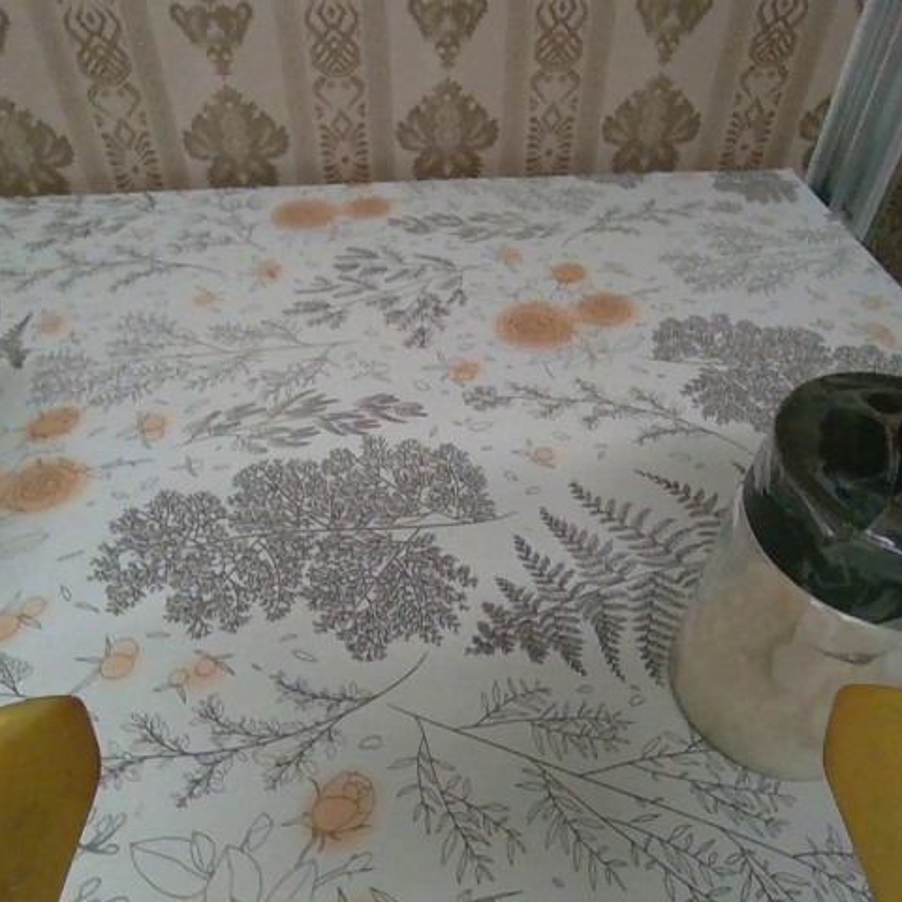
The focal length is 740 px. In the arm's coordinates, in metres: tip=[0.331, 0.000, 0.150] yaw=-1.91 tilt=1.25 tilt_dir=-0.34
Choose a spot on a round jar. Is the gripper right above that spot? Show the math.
Round jar: pixel (872, 564)
Spot straight below the gripper: below the image
Gap right in the image: about 0.086 m
Gap up in the image: about 0.050 m
Image right, in the arm's axes = (cos(yaw), sin(yaw)) = (cos(-1.91), sin(-1.91)) = (-0.333, -0.943)
Image up, in the arm's axes = (-sin(yaw), cos(yaw)) = (0.943, -0.333)
Move = gap right * image right + gap up * image up = 0.086 * (-0.333, -0.943) + 0.050 * (0.943, -0.333) = (0.019, -0.098) m
Goal = tip + move = (0.331, 0.000) + (0.019, -0.098) = (0.350, -0.098) m
Length of the move = sqrt(0.019^2 + (-0.098)^2) = 0.100 m
Lined up (within 0.02 m)? 0.100 >= 0.02, so no
